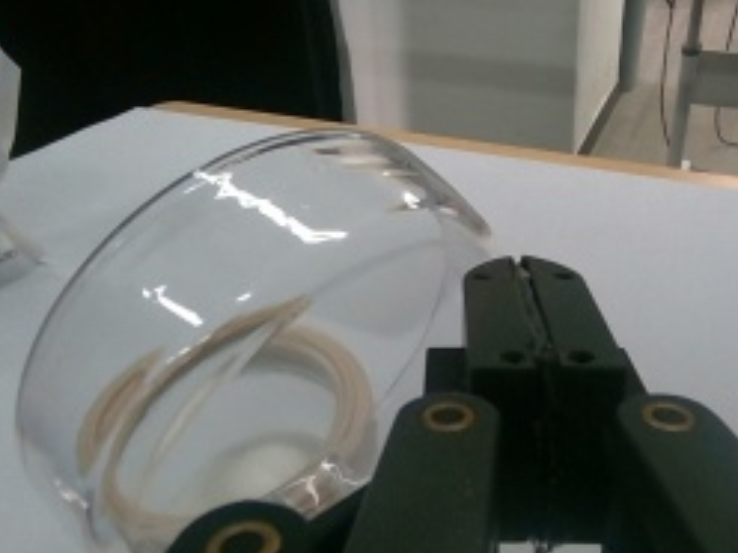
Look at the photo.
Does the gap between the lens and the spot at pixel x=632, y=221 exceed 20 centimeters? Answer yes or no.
Yes

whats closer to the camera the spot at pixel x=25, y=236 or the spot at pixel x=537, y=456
spot at pixel x=537, y=456

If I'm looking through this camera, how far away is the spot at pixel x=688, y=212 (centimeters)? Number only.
41.3

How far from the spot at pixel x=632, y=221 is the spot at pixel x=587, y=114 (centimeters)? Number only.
166.0

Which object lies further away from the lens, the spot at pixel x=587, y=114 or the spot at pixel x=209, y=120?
spot at pixel x=587, y=114

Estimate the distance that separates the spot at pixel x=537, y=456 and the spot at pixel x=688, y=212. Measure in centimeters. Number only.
39.0

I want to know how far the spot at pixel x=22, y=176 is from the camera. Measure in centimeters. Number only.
57.0

